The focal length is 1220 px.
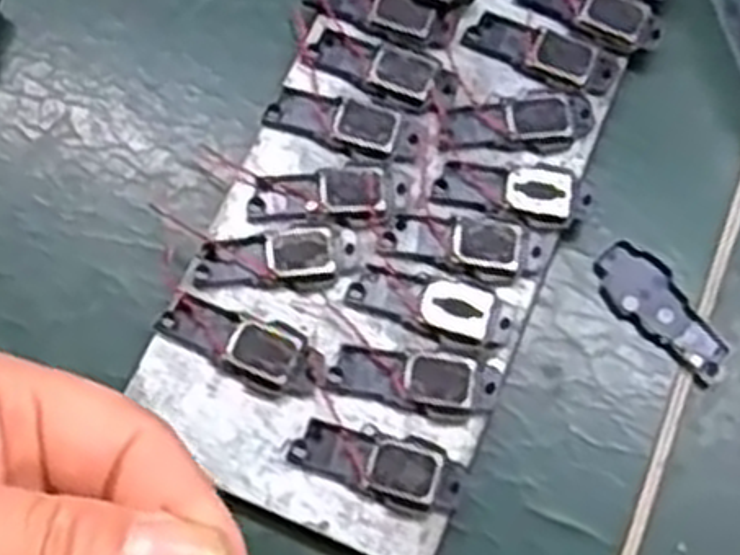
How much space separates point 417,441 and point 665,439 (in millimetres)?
60

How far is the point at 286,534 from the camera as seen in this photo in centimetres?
27.9

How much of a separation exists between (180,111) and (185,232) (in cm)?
3.4

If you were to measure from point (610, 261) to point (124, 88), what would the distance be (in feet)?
0.432

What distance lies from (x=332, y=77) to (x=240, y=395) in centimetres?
8.5

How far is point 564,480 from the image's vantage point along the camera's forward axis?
289 millimetres

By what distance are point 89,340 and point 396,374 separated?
0.241 feet

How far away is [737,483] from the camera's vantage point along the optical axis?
29.2 cm

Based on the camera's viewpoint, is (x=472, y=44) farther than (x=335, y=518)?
Yes

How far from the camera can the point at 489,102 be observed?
31.0 cm

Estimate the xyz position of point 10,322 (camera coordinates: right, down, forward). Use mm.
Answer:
(-87, 11, 292)

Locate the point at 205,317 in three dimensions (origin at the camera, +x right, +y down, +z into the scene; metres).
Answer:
(-0.039, 0.009, 0.290)

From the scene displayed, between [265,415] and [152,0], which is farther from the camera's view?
[152,0]

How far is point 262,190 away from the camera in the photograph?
0.300 m

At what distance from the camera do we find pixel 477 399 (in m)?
0.285

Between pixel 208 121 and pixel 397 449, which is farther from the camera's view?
pixel 208 121

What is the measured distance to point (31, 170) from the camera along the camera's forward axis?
1.000ft

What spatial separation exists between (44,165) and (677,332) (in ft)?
0.532

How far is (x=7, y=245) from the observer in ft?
0.982

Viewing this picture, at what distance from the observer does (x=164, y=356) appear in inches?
11.34

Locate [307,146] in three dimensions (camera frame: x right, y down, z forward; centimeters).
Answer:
(-1.6, -3.3, 30.6)
